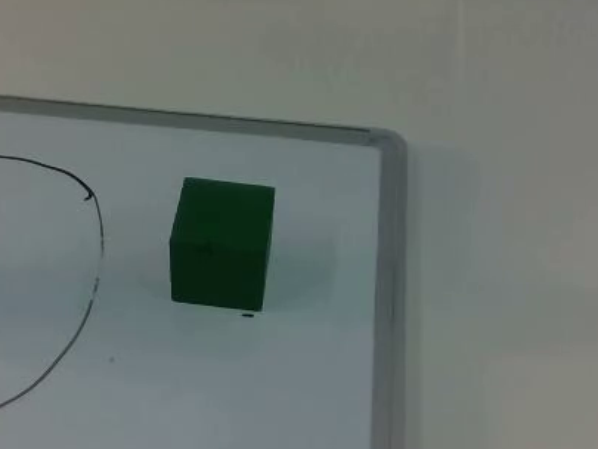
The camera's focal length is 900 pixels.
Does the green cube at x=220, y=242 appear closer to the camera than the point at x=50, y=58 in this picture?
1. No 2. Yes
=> 2.
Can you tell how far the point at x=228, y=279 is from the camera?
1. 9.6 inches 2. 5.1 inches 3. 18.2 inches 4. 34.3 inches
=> 3.
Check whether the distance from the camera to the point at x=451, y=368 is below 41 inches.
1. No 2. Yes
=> 2.
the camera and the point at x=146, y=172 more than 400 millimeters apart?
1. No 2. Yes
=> 2.
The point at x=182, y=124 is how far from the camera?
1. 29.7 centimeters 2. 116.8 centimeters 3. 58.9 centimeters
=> 3.
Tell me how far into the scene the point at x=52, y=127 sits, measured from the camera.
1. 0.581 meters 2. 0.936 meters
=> 1.
